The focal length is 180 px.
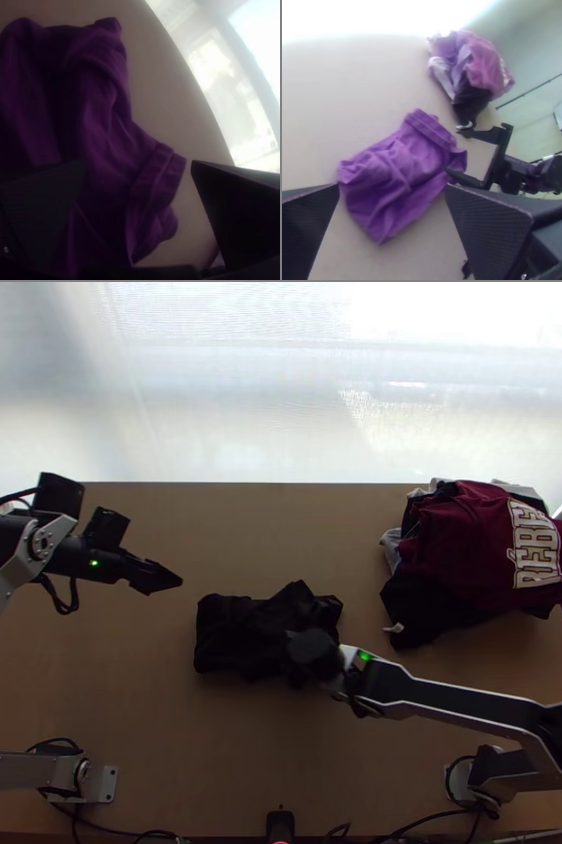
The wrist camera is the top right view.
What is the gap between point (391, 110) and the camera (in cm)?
40.0

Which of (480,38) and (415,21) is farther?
(415,21)

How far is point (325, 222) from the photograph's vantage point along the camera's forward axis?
0.079 metres

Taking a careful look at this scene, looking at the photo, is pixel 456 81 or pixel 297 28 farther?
pixel 456 81

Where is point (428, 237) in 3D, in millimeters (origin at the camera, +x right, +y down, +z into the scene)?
(20, 213, 352)

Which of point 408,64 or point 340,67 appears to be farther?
point 408,64

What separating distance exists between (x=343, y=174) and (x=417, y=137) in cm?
17.1

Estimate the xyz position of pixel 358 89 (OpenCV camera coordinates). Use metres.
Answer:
(-0.135, -0.112, 0.361)

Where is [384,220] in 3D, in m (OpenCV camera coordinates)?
(-0.060, 0.139, 0.283)

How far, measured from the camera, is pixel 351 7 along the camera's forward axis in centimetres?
44.2

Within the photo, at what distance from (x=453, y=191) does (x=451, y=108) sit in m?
0.484

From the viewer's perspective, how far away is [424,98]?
0.490m

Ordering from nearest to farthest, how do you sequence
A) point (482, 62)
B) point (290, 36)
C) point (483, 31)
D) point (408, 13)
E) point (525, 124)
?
point (290, 36)
point (482, 62)
point (408, 13)
point (483, 31)
point (525, 124)

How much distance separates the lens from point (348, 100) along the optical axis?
0.336m

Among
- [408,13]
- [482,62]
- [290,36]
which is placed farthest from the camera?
[408,13]

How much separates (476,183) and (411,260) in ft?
0.665

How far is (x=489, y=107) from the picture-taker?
0.774m

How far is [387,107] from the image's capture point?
0.395 metres

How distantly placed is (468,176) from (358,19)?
538mm

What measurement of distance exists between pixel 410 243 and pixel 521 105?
5.826 ft

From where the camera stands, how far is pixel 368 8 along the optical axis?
493 millimetres

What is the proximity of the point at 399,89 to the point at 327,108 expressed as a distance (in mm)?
197

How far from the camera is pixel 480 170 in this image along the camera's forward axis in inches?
22.06
